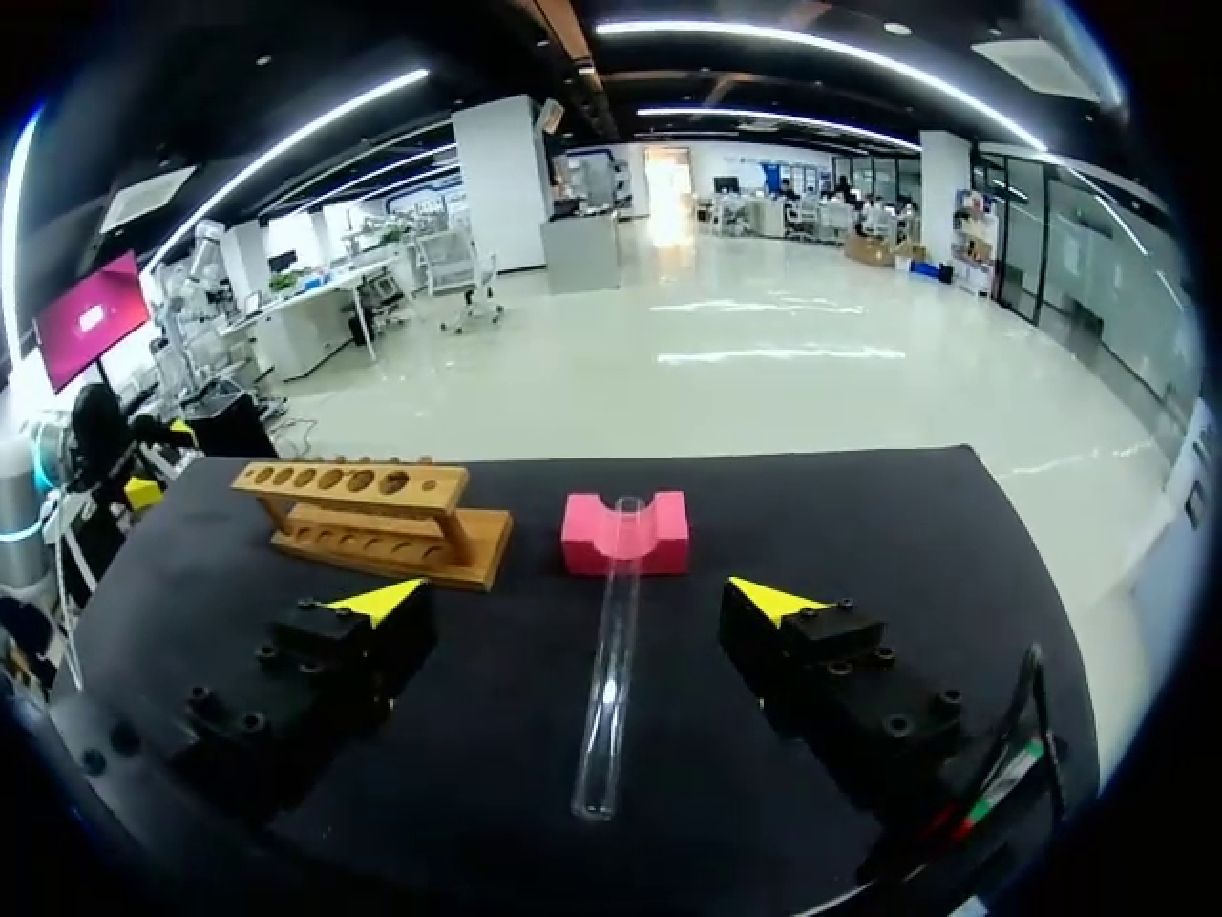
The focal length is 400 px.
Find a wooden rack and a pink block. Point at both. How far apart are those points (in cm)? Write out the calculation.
Wooden rack: pixel (405, 539), depth ≈ 28.7 cm
Pink block: pixel (655, 539), depth ≈ 24.1 cm
Offset in the image plane ≈ 18.4 cm
Depth offset = 28.7 - 24.1 = 4.6 cm
Distance = √(offset in the image plane² + depth offset²) = √(18.4² + 4.6²) = 19.0 cm
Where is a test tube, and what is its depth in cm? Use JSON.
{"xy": [596, 788], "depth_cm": 14.7}
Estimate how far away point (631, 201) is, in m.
5.580
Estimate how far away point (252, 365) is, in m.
2.841
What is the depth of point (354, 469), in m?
0.248
